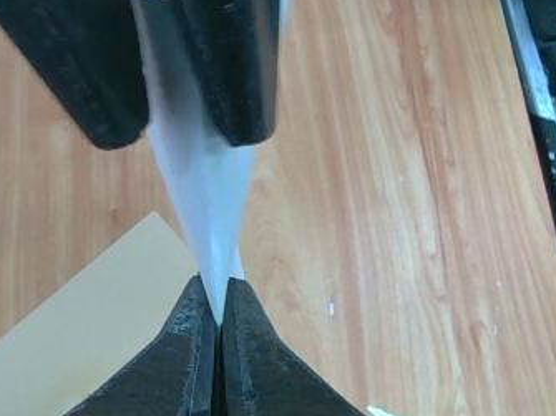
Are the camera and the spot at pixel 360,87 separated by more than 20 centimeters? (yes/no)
yes
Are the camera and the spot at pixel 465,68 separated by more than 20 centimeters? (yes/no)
yes
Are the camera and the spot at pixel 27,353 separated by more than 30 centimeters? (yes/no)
yes
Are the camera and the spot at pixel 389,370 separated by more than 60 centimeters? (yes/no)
no
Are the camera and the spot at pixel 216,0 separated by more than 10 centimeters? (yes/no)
no
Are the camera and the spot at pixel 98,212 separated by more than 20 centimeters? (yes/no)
yes
